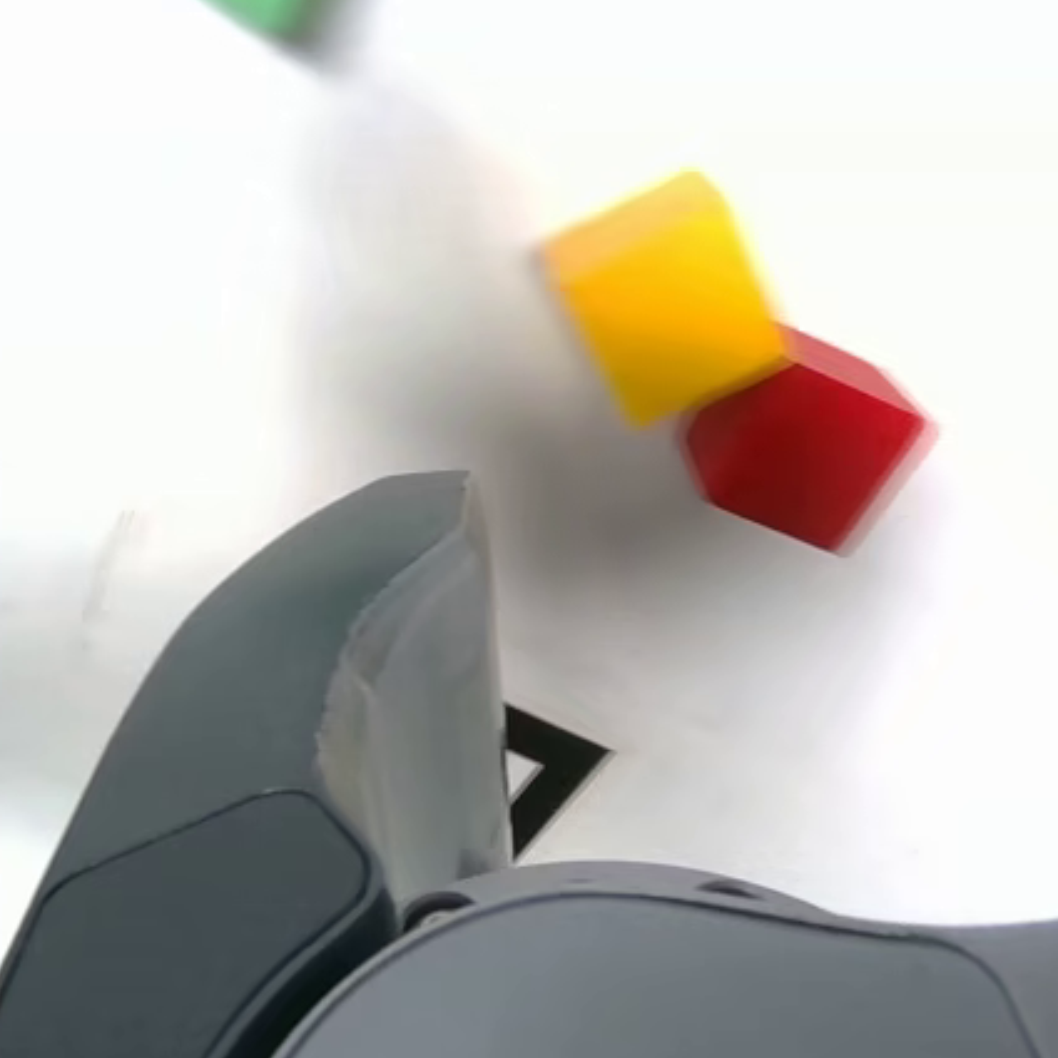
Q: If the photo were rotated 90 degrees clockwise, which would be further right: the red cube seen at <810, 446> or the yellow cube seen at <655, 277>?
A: the yellow cube
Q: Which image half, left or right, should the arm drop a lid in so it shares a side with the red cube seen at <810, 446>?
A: right
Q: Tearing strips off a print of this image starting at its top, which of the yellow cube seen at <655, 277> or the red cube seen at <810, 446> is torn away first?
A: the yellow cube
